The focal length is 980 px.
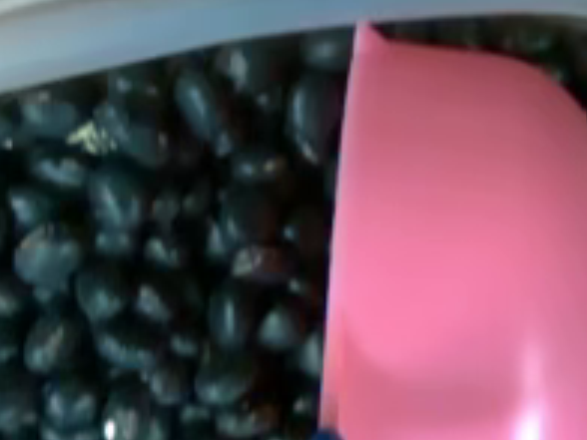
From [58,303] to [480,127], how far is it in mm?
67

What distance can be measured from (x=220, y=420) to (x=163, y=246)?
2.9cm

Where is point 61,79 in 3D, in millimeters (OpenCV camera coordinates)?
(-32, -19, 133)

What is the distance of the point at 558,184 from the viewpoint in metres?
0.122

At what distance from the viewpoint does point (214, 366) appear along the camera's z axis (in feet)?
0.485

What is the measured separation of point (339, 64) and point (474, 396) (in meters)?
0.048

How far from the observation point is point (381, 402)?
119 millimetres

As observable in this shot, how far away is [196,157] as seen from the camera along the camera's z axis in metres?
0.139

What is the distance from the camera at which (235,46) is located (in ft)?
0.428

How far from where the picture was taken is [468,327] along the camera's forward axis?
0.118m

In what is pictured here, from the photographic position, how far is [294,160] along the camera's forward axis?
0.465 feet

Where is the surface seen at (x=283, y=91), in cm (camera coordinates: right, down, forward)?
(-0.1, -1.8, 13.7)

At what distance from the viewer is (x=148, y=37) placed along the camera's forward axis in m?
0.119

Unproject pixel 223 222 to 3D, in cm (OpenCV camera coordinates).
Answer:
(-1.0, 0.0, 14.3)

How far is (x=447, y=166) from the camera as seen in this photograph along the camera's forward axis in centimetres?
12.1

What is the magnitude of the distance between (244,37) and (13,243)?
0.045m
